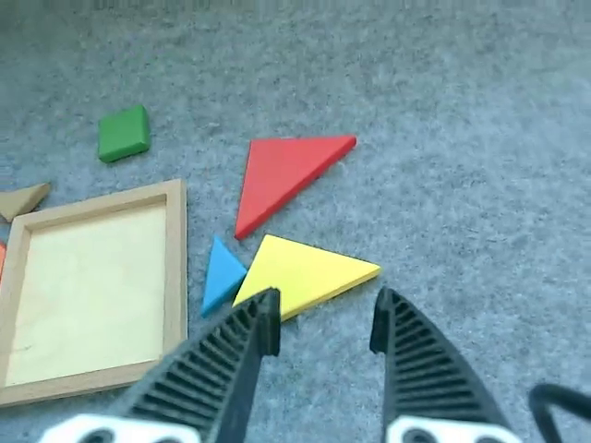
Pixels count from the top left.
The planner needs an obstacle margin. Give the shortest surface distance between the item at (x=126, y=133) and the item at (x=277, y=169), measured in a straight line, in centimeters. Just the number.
7.5

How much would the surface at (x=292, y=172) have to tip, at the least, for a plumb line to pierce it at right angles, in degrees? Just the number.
2

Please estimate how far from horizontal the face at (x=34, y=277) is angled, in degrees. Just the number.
1

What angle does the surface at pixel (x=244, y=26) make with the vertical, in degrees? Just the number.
90

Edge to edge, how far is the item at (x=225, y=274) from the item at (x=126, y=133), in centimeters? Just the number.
9.6

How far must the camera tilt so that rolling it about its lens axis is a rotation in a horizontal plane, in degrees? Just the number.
30

